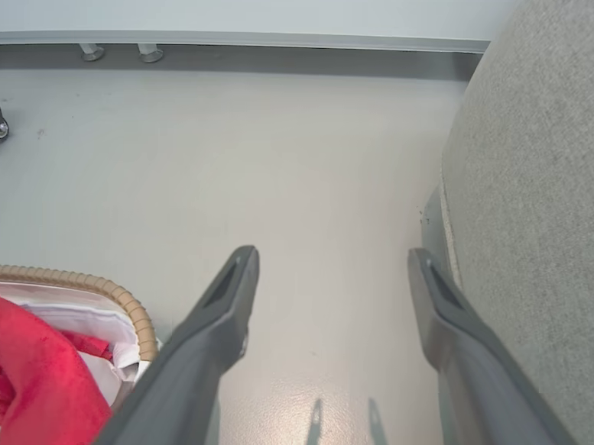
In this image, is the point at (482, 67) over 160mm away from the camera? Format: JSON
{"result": true}
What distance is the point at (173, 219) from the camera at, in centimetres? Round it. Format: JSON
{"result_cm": 47}
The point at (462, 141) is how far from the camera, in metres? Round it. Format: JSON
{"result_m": 0.28}
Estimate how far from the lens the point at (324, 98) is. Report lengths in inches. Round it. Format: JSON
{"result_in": 22}
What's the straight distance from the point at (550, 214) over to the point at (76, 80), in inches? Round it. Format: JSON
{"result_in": 27}
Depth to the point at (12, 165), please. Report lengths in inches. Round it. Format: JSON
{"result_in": 21}
